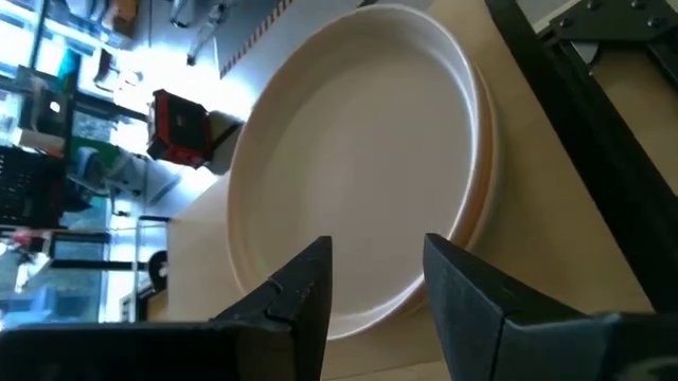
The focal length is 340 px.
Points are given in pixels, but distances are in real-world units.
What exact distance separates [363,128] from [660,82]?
0.220 m

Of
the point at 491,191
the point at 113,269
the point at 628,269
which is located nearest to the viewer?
the point at 628,269

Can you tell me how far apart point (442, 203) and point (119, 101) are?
434.5cm

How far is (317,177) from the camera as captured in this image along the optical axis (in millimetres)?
249

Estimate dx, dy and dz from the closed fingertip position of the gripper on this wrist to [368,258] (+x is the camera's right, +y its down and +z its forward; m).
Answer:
(0.003, 0.022, 0.096)

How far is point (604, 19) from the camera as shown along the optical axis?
26.6cm

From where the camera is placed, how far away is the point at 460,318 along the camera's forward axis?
76 mm

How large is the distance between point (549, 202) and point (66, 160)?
2.807 meters

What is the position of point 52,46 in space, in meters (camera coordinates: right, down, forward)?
(-3.480, -1.717, 4.022)

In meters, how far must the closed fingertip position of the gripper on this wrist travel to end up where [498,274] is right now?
0.041

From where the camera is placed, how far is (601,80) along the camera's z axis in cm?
26.7

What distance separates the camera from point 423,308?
185 mm

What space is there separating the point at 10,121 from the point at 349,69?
297.4cm

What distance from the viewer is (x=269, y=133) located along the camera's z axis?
262mm

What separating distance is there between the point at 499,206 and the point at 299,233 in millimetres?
135

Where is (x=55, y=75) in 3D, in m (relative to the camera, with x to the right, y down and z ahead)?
(-2.177, -0.864, 2.542)

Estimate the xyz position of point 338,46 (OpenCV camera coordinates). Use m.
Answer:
(-0.005, -0.096, 0.226)

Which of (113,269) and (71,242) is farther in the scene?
(71,242)

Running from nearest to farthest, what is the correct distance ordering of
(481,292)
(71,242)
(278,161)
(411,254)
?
(481,292) < (411,254) < (278,161) < (71,242)

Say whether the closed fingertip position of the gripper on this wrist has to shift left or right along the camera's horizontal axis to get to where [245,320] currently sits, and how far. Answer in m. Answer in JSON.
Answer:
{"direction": "left", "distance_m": 0.027}

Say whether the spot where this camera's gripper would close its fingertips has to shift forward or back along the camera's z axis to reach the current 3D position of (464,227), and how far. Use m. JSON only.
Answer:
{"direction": "forward", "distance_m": 0.038}

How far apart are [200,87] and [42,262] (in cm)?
169.3

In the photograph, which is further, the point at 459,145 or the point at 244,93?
the point at 244,93

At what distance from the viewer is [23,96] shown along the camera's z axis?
2285 mm

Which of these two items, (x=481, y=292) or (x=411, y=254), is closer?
(x=481, y=292)

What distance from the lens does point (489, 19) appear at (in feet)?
0.616

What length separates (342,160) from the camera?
9.32 inches
